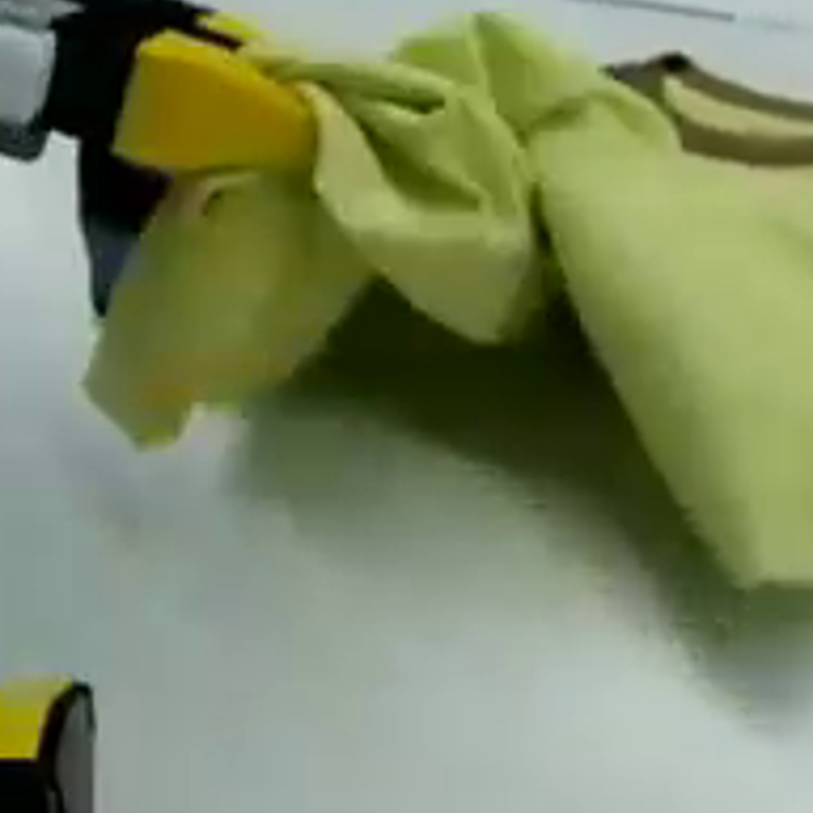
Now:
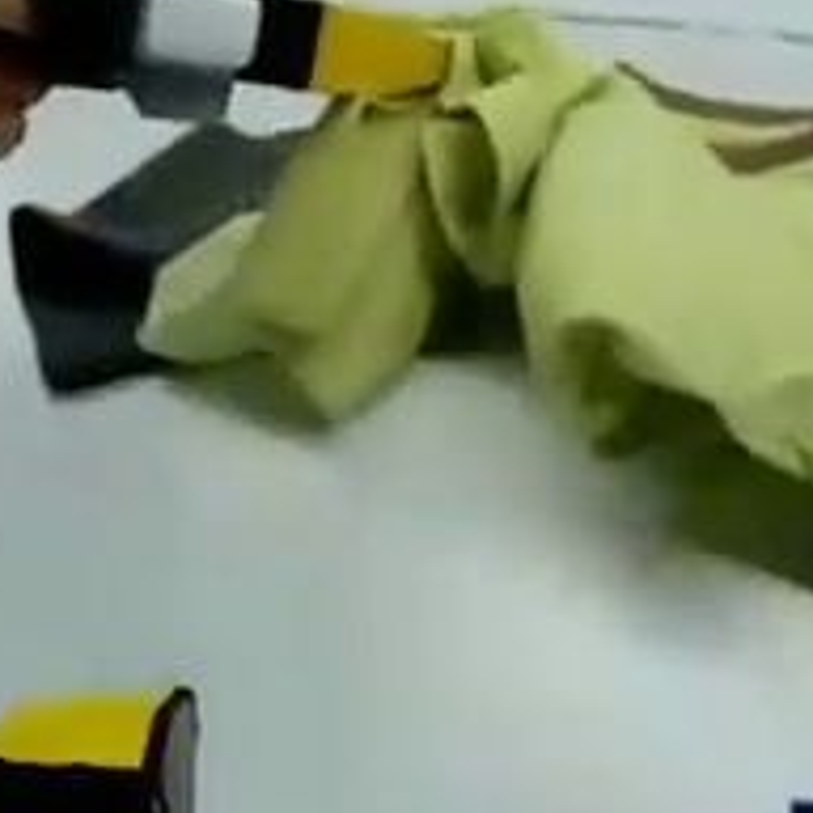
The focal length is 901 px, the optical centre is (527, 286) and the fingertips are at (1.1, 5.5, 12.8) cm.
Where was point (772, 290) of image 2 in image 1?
[807, 291]
